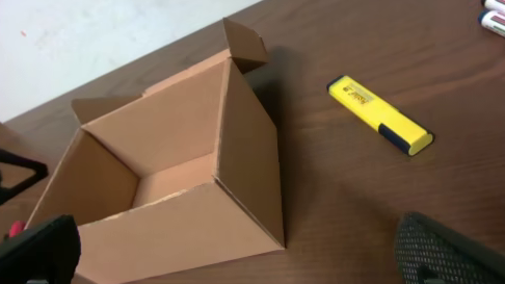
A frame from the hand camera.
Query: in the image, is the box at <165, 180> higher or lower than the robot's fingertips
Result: Higher
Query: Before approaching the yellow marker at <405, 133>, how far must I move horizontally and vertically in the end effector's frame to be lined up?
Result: Right: 13 cm, down: 5 cm
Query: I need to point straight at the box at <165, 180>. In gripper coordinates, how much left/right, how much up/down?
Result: Left: 8 cm, down: 16 cm
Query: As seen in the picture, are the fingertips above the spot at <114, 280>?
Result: Yes
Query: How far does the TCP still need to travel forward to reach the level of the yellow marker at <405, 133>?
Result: Roughly 15 cm
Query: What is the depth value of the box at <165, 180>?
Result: Roughly 39 cm
